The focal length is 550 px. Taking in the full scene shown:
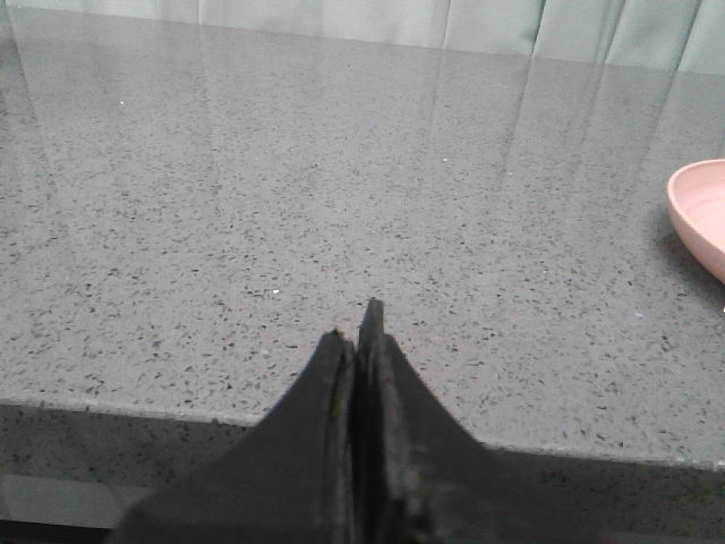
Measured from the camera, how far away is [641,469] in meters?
0.178

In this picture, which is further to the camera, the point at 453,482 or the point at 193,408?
the point at 193,408

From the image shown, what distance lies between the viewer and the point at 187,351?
7.99 inches

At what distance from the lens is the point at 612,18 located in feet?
2.308

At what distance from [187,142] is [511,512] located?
0.361 meters

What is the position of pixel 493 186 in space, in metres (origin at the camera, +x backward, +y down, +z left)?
(-0.355, -0.039, -0.083)

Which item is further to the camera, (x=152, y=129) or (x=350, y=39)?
(x=350, y=39)

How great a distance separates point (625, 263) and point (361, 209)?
0.460 feet

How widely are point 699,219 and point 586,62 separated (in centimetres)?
46.3

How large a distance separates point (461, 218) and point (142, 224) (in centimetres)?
16.9

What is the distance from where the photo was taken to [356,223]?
297 millimetres

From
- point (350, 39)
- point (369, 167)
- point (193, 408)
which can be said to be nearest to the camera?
point (193, 408)

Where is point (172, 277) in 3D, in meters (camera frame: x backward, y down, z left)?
(-0.242, 0.013, 0.083)

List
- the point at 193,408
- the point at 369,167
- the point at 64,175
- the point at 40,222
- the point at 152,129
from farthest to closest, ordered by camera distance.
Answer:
1. the point at 152,129
2. the point at 369,167
3. the point at 64,175
4. the point at 40,222
5. the point at 193,408

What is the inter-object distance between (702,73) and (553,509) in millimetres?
826

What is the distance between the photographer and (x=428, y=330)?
0.225m

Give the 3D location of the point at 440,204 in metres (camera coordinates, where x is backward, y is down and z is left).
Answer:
(-0.326, -0.025, -0.045)

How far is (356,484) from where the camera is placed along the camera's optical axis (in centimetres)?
10.5

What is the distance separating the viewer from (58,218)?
0.913 feet

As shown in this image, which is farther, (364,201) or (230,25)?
(230,25)

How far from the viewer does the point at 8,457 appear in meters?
0.185

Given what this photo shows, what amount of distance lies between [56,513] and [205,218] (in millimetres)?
146

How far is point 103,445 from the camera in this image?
182 mm
